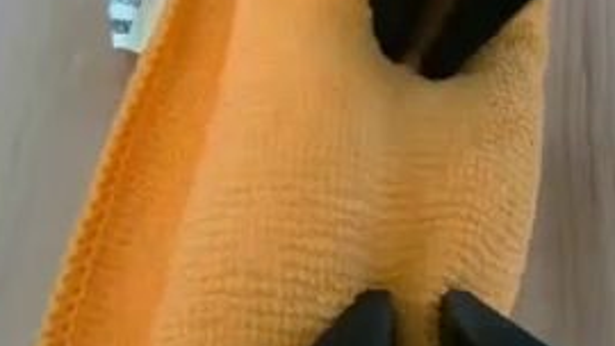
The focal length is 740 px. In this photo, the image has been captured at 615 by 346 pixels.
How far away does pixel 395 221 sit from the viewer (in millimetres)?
109

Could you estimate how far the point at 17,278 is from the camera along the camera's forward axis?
9.9 cm

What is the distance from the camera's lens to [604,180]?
0.12 meters

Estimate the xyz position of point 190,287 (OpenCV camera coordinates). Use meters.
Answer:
(-0.016, 0.016, 0.101)

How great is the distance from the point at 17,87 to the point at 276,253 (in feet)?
0.15

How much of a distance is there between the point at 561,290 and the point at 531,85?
0.04m

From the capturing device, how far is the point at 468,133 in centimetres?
11.5

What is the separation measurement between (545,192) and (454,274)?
23 mm

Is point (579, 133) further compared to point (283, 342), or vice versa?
point (579, 133)

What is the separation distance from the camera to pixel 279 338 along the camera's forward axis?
99 mm

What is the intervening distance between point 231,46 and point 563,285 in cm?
6.4

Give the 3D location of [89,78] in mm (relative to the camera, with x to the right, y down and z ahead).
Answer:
(-32, -14, 112)

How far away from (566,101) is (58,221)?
8.4 centimetres

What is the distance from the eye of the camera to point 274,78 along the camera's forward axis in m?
0.11

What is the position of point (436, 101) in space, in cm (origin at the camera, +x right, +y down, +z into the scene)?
(2.1, -1.1, 11.7)

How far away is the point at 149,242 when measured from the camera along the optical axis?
10.7cm

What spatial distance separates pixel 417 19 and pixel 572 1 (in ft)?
0.12

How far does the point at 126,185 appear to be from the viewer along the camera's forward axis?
109mm

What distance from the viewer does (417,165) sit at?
11.3cm
